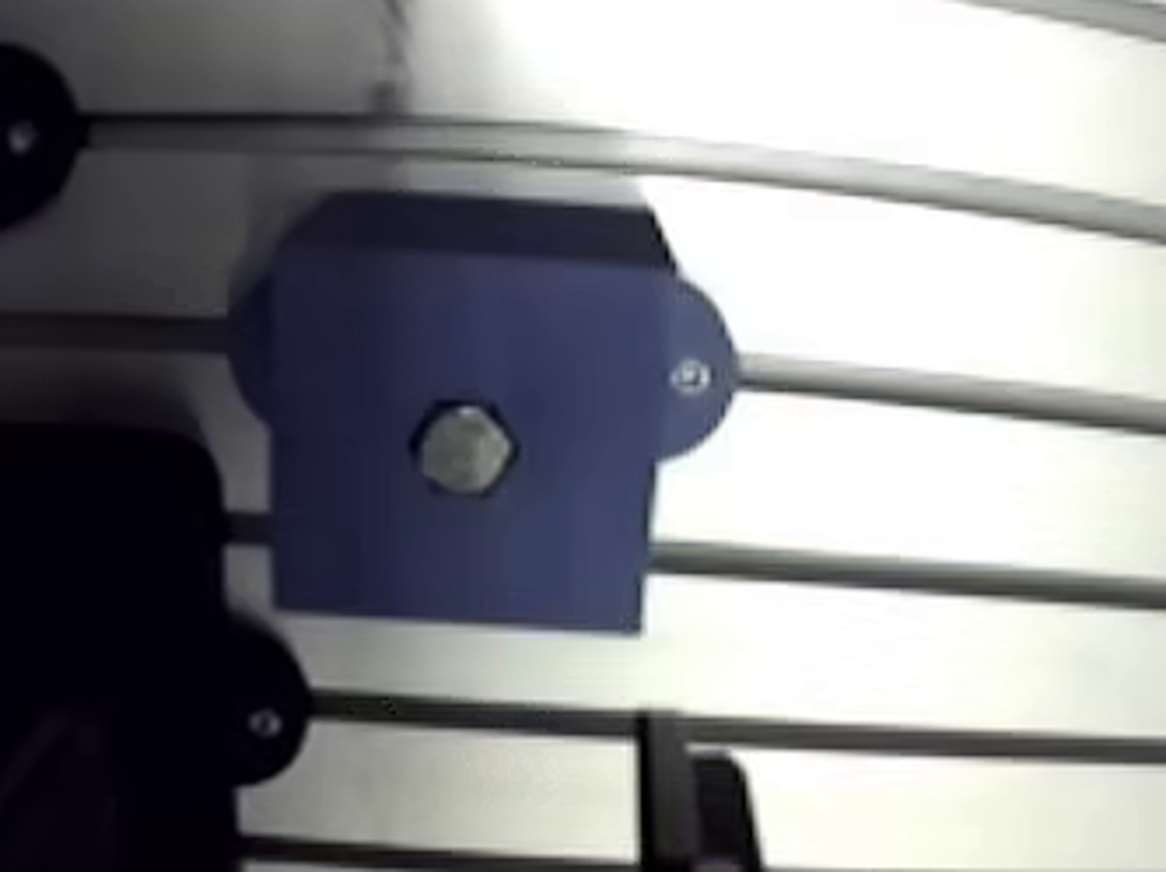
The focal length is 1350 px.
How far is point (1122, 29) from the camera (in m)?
0.284
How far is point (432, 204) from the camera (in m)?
0.277
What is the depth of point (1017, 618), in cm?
34.9
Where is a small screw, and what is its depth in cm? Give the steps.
Pixel: (460, 439)
Opposite edges: (429, 417), (496, 484)
Apparent size = √((496 − 429)² + (484 − 417)²) = 95 px
Real size ≈ 1.8 cm
Depth = focal length × real size ÷ apparent size = 1350 × 1.8 ÷ 95 = 25.6 cm
